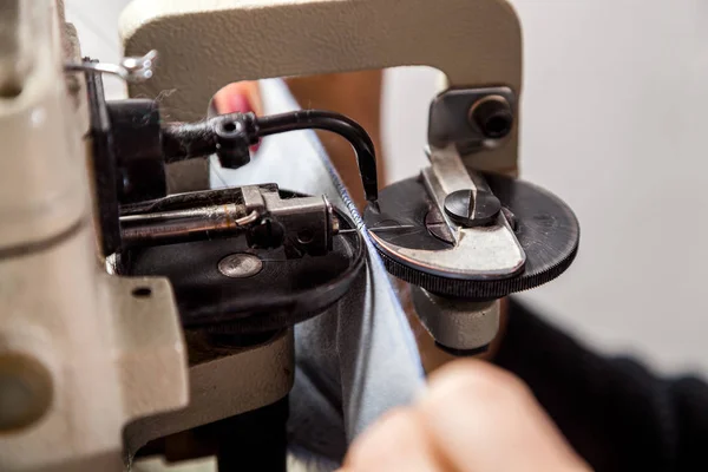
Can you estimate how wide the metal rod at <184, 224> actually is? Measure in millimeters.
around 8 millimeters
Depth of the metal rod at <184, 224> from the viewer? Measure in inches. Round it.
around 14 inches
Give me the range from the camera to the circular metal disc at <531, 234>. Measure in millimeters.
around 385 millimeters
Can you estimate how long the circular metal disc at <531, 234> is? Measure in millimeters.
around 62 millimeters
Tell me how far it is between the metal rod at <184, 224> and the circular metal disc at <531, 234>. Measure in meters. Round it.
around 0.11 meters
